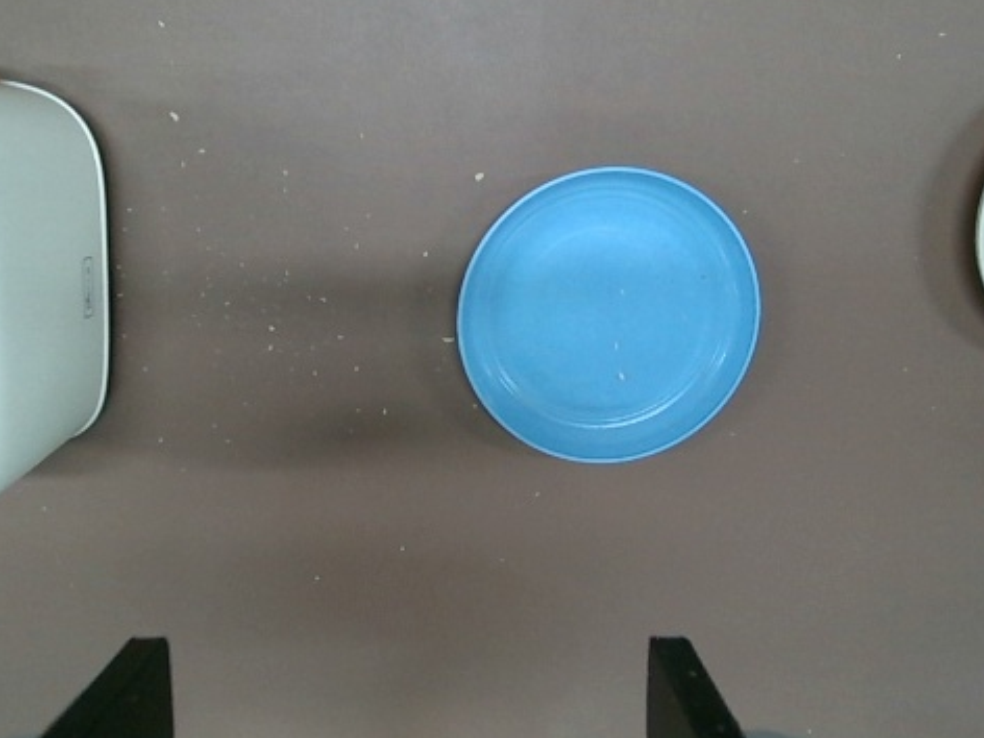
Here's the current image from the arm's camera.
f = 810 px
> What's the depth to the blue plate at (x=611, y=307)?
1) 54.7 cm
2) 29.0 cm
1)
> Would the blue plate at (x=611, y=307) make it through a 40 cm-wide passage?
1) No
2) Yes
2)
